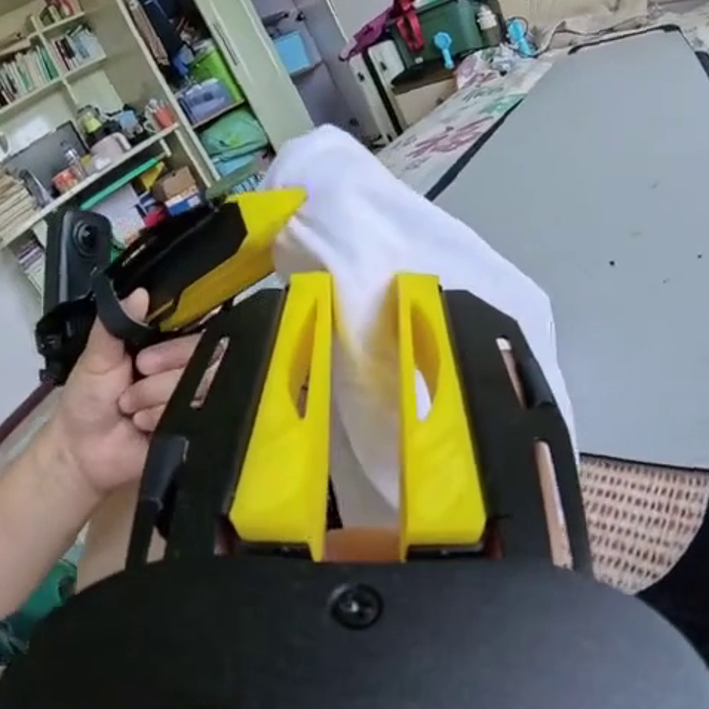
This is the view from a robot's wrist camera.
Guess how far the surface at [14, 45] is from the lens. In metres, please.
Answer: 1.99 m or so.
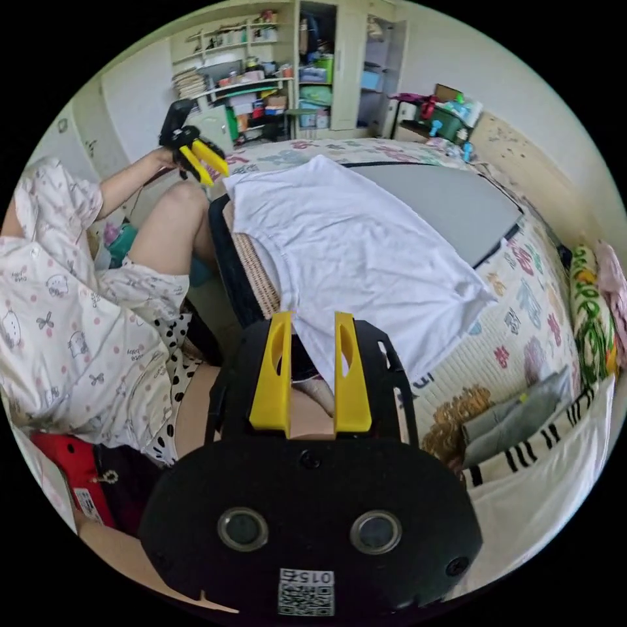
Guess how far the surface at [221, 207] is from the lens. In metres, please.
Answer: 0.54 m or so.
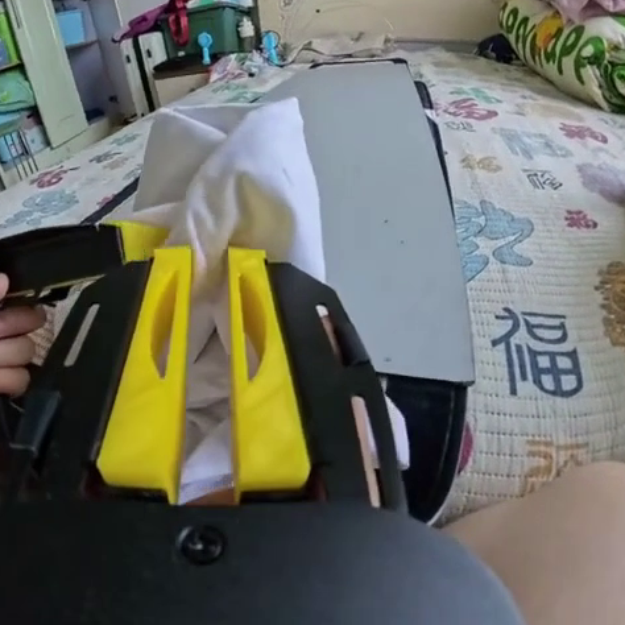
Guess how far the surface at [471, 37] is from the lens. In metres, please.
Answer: 2.26 m or so.
